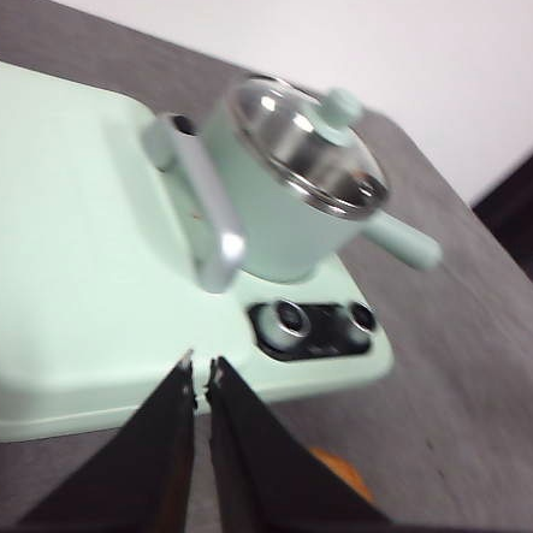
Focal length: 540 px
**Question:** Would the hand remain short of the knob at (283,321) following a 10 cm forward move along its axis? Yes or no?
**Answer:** Yes.

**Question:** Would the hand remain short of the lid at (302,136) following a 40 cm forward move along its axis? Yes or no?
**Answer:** No.

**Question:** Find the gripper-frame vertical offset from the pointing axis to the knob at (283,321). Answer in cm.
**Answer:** Down 11.4 cm.

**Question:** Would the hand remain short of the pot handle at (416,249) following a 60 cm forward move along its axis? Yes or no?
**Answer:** No.

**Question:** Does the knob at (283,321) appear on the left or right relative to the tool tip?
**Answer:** Right.

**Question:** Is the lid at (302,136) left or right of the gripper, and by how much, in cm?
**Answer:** Right 7.4 cm.

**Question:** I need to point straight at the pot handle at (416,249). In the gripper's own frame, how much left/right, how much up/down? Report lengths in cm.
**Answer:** Right 18.7 cm / down 10.2 cm.

